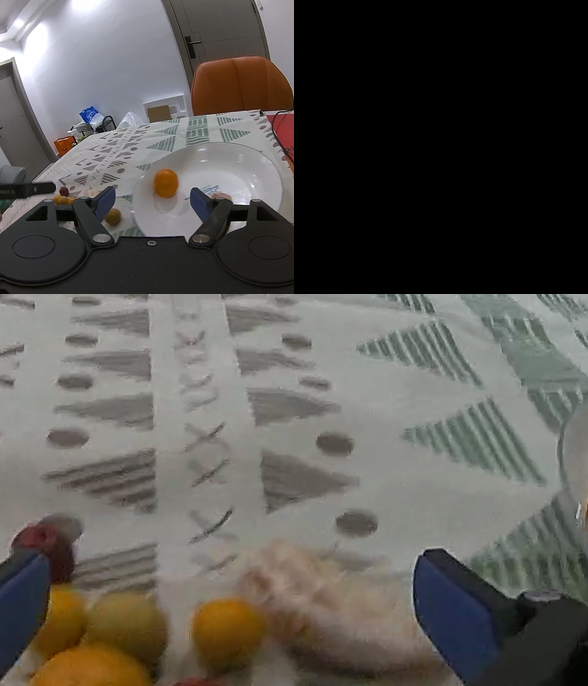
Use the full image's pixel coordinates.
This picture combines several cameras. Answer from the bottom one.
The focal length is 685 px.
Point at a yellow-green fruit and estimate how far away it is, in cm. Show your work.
Location: (131, 625)
Opposite edges: (92, 603), (166, 645)
Span in pixels = sqrt((166 - 92)**2 + (645 - 603)**2) = 85 px
Physical span ~ 2.9 cm
Depth = focal length * physical span / span in pixels = 685 * 2.9 / 85 = 23.4 cm
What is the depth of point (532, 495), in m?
0.316
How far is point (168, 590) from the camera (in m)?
0.253
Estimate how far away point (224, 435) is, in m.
0.319
